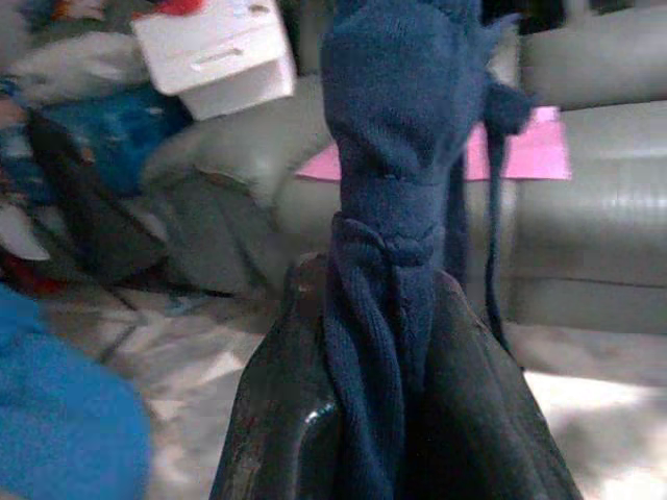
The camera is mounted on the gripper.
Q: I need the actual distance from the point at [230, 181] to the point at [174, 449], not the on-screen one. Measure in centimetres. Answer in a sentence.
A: My estimate is 66.2 centimeters.
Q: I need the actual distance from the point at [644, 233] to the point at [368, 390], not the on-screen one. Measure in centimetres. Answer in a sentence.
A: My estimate is 89.0 centimeters.
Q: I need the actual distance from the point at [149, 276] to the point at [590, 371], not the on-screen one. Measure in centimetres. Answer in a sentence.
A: My estimate is 98.5 centimeters.
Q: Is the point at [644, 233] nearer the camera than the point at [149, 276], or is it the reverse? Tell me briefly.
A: Going with the point at [644, 233].
